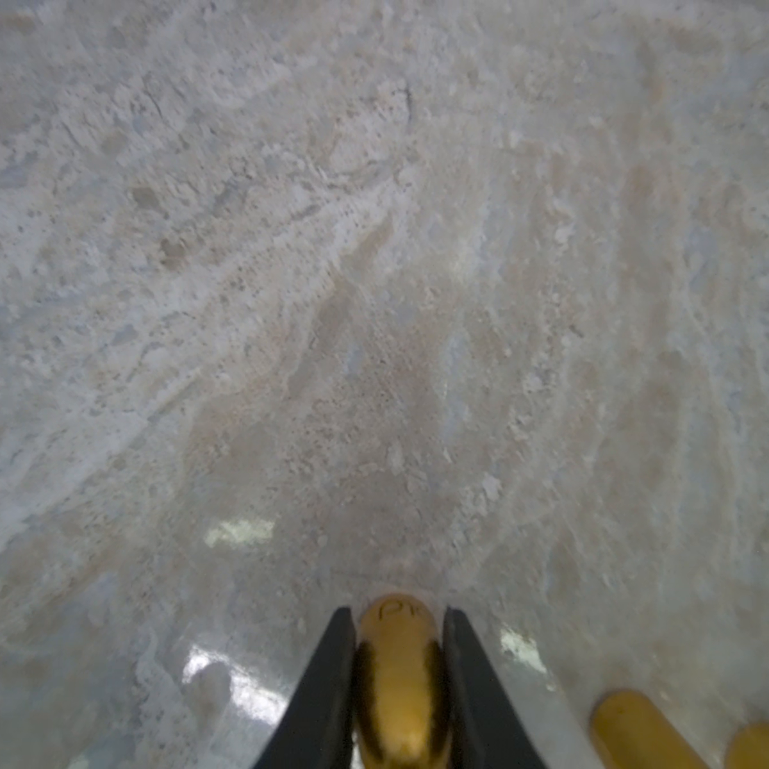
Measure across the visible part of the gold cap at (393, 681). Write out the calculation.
True span ≈ 1.6 cm
Edge pixels: (355, 681), (443, 681)
Span in pixels = 443 − 355 = 88 px
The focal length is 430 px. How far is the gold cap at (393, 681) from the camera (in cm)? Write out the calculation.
Distance from the camera = focal length × true span / span in pixels = 430 × 1.6 / 88 = 7.8 cm
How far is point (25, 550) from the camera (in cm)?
9.9
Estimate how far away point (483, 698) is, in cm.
6.7
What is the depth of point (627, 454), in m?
0.107
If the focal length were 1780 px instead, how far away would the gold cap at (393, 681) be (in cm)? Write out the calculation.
Distance from the camera = focal length × true span / span in pixels = 1780 × 1.6 / 88 = 32.4 cm
